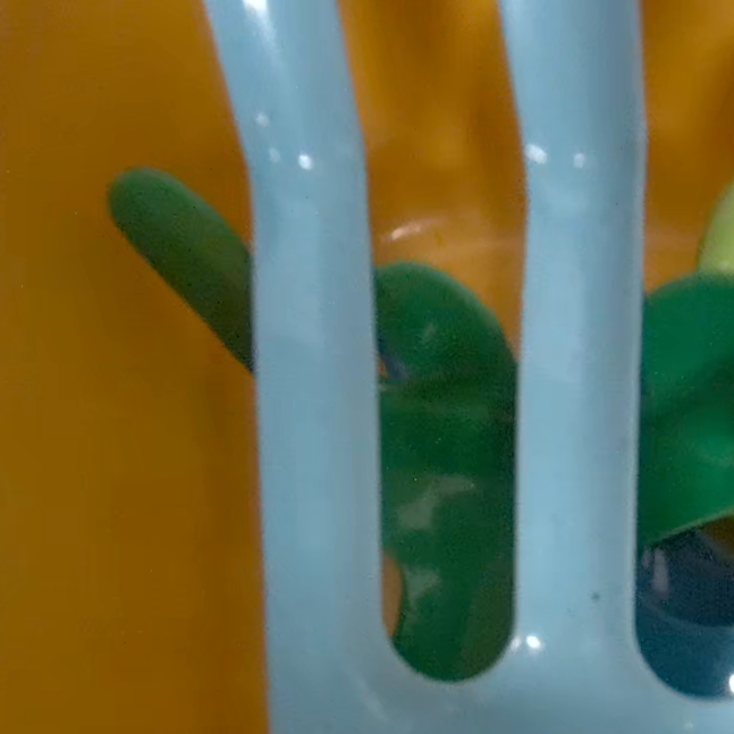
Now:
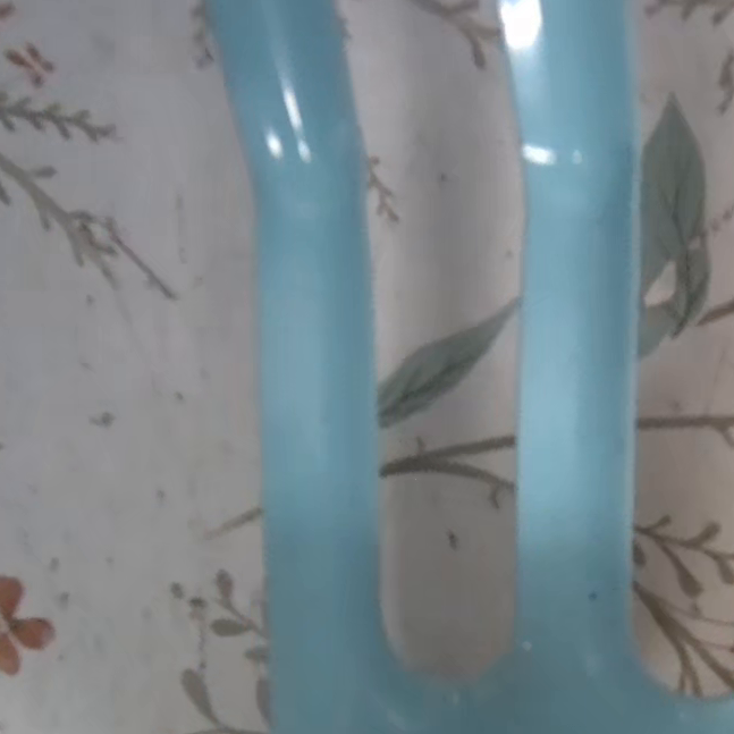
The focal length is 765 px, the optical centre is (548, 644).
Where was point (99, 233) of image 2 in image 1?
out of view
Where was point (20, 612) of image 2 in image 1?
out of view
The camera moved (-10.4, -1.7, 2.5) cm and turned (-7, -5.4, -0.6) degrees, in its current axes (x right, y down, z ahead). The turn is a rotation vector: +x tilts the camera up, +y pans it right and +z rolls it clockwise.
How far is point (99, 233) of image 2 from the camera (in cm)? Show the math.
Match in image 1: out of view, so can't triangulate
Depth ≈ 10.1 cm
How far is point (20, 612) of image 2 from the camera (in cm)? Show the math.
Match in image 1: out of view, so can't triangulate
Depth ≈ 10.5 cm
